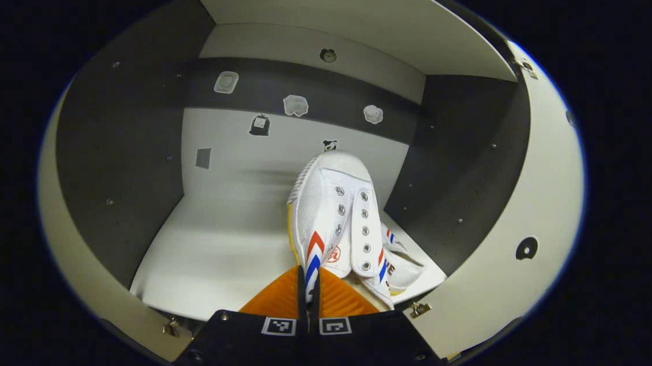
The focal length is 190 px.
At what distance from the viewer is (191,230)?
0.681 feet

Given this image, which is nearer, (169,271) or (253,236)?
(169,271)

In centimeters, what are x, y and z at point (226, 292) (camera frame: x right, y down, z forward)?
(-10.4, 13.4, 14.4)

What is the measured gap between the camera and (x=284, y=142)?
31.6 cm

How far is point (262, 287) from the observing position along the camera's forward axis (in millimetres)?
168

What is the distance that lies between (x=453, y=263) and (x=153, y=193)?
0.528 m

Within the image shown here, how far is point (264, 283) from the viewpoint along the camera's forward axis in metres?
0.175

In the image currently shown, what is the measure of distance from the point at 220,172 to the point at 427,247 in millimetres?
454

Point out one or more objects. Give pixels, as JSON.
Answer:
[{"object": "white shoe", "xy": [332, 210]}]

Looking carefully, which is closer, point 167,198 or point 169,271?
point 169,271

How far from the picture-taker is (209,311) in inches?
4.39

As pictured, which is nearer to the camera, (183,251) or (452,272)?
(183,251)

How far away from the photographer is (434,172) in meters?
0.353

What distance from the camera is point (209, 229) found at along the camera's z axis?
0.225 meters

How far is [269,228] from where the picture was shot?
274mm

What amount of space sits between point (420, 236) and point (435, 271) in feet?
0.336

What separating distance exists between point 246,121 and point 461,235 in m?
0.450

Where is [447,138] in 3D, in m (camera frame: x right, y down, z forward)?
(0.261, -0.108, 0.322)
